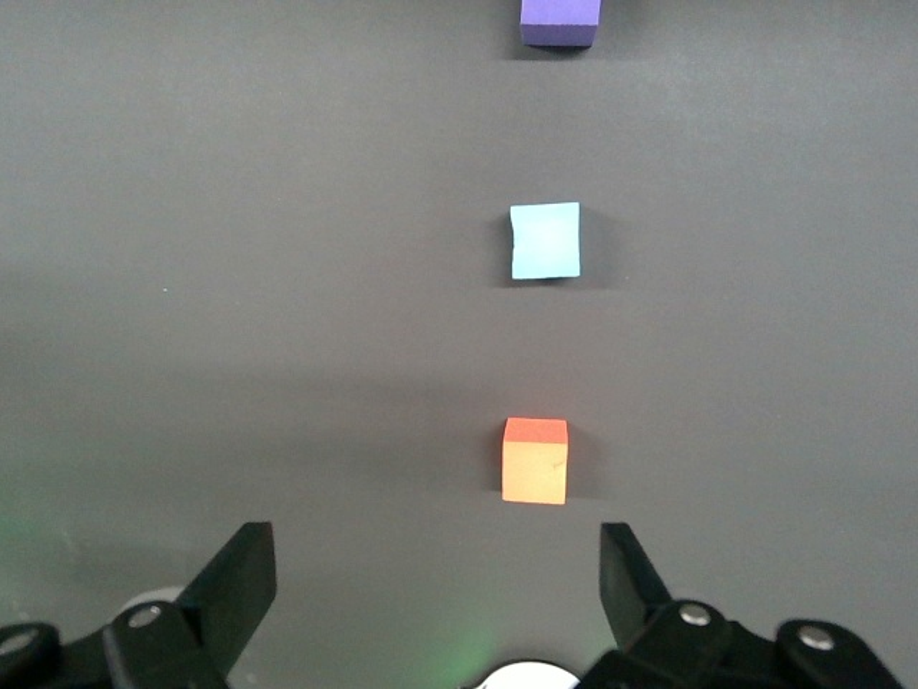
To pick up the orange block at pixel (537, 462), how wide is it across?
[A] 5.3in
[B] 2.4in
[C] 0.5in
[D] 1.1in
B
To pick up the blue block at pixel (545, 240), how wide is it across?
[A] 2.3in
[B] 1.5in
A
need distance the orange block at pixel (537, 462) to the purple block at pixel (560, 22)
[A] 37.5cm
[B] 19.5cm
A
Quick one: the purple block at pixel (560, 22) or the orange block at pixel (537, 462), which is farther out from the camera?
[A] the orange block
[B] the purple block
A
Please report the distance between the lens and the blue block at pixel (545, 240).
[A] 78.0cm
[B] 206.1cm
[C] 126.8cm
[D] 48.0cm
D
